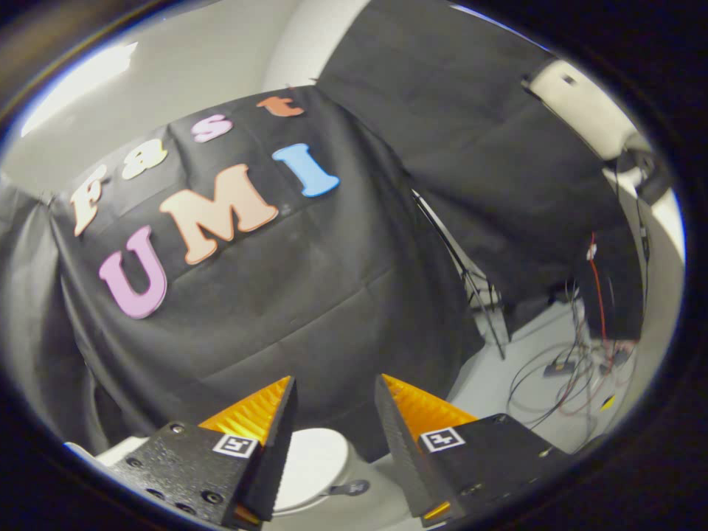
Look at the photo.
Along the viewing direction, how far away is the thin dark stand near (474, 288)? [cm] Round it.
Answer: 98 cm
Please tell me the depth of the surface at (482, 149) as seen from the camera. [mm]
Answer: 748 mm
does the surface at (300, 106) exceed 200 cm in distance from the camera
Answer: No
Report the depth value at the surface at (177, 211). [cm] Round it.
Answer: 68 cm
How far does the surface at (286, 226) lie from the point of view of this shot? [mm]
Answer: 781 mm
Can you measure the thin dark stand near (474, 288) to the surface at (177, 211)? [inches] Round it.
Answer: 51 in
